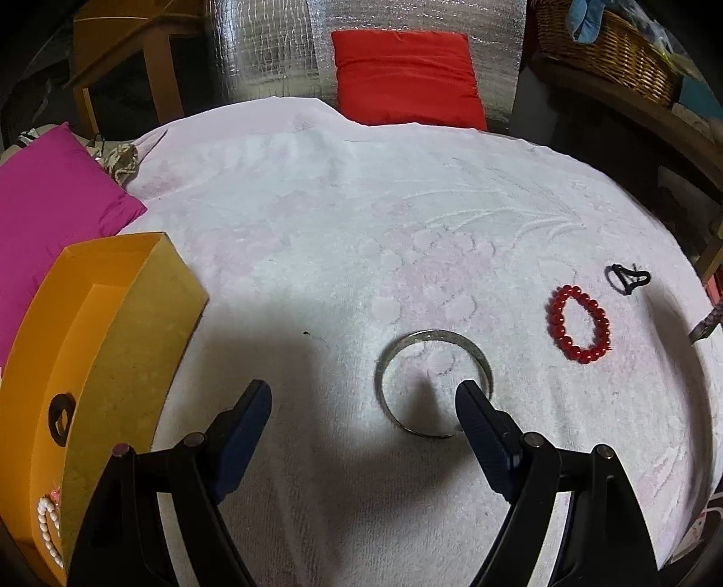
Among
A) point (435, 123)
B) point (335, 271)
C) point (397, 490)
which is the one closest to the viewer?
point (397, 490)

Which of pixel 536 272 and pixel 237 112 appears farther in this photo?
pixel 237 112

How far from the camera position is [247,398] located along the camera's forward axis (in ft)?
0.312

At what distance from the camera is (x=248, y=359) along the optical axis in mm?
152

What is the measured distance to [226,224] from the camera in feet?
0.791

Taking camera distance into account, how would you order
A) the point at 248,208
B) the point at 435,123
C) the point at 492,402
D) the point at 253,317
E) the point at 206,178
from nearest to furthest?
the point at 492,402 → the point at 253,317 → the point at 248,208 → the point at 206,178 → the point at 435,123

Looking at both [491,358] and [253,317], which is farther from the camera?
[253,317]

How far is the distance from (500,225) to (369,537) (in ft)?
0.818

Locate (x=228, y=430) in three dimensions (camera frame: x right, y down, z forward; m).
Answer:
(-0.042, 0.038, 0.075)

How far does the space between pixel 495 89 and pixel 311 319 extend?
0.990 m

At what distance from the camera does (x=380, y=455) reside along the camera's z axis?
11.9 cm

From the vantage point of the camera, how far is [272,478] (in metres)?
0.112

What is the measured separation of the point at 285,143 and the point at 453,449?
0.435 metres

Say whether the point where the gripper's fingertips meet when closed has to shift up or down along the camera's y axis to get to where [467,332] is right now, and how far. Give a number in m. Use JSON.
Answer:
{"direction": "up", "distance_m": 0.021}

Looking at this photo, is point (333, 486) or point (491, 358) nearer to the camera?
point (333, 486)

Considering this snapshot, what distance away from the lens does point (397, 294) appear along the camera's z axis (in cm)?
17.7

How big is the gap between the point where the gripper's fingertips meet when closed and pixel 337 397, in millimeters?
18

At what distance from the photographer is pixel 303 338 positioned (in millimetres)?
160

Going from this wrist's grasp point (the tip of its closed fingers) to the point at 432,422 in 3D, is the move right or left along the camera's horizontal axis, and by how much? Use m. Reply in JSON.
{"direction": "right", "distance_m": 0.036}

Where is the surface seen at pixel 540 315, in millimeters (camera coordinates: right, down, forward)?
(122, 4, 160)

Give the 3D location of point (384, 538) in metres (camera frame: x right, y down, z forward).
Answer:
(0.011, 0.103, 0.094)

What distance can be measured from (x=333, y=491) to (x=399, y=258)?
6.09 inches

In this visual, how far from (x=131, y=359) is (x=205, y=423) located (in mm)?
54

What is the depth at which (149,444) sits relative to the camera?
11.3cm

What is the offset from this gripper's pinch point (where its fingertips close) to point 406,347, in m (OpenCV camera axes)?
(0.026, -0.014, 0.023)

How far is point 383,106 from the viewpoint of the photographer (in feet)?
1.744

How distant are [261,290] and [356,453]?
12.4cm
